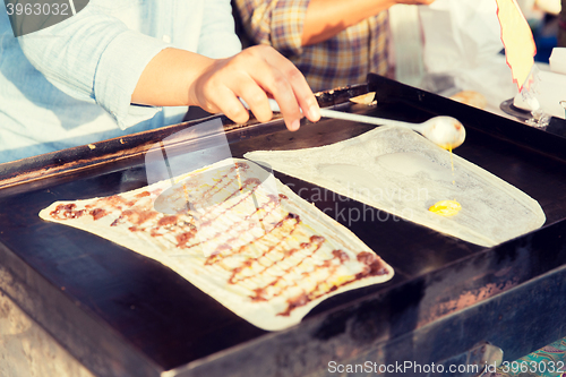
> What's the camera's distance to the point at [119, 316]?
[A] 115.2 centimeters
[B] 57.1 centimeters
B
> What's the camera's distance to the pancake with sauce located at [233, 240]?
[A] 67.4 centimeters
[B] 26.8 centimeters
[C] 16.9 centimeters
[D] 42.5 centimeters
A
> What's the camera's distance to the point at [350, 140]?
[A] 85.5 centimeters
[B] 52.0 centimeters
A
